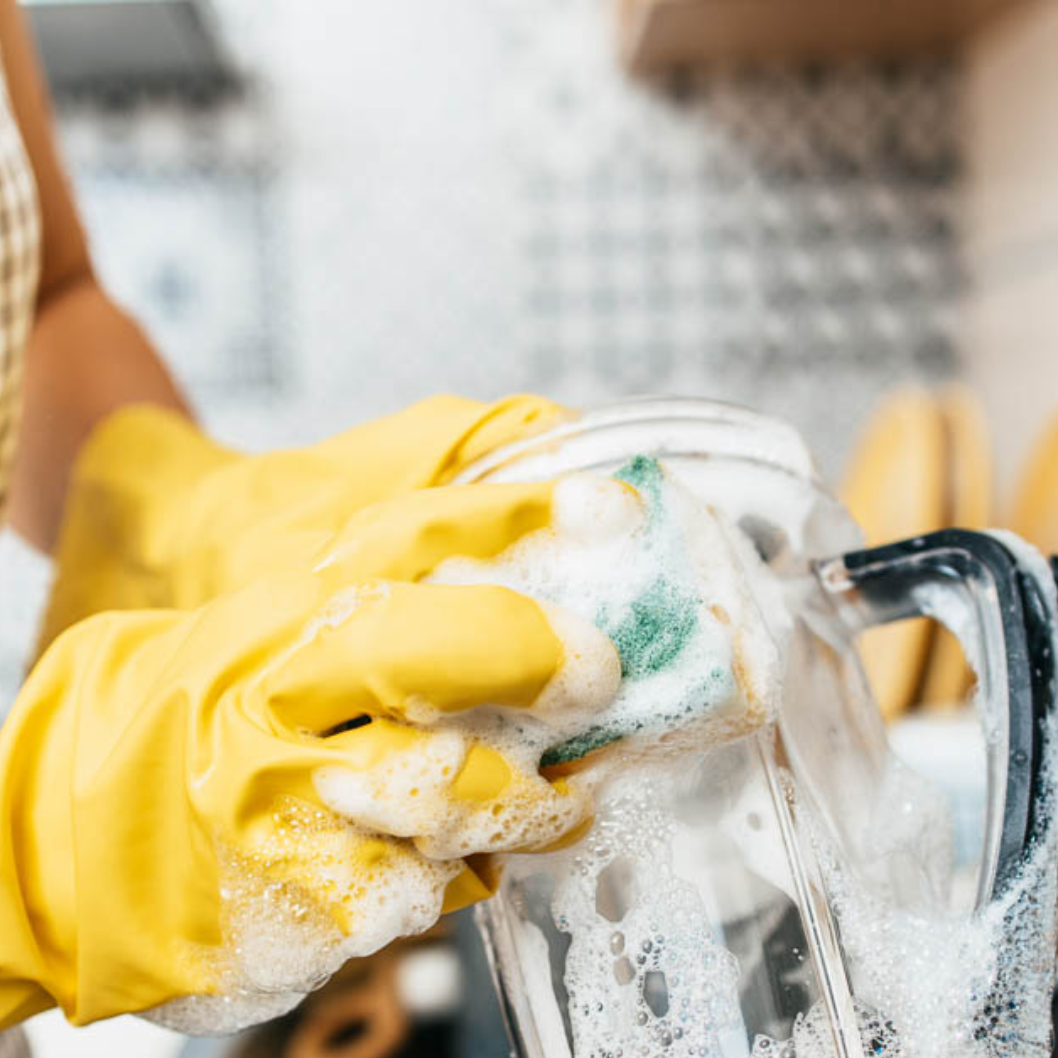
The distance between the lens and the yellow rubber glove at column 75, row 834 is 18.9 in.
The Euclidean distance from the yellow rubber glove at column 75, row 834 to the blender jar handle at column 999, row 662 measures 9.2 in.
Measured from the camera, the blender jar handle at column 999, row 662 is 17.8 in away.
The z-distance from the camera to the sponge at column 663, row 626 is 17.6 in.
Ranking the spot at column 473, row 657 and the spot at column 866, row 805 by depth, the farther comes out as the spot at column 866, row 805.
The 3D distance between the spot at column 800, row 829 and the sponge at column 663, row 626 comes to 2.9 in.
